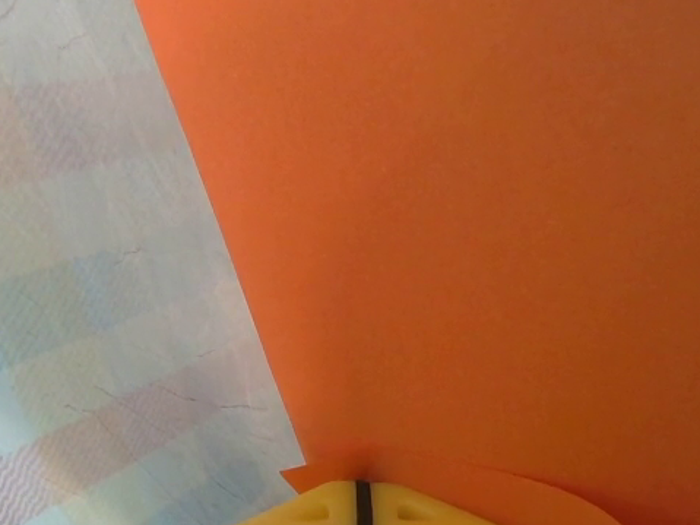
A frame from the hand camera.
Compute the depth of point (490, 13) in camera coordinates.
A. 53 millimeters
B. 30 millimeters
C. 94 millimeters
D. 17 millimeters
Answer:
A. 53 millimeters
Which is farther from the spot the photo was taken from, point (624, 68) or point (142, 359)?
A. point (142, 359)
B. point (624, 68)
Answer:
A. point (142, 359)
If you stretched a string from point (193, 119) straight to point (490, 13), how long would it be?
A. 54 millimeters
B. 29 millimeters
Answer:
A. 54 millimeters
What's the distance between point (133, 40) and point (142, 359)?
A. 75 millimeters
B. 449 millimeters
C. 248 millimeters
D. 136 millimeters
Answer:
A. 75 millimeters
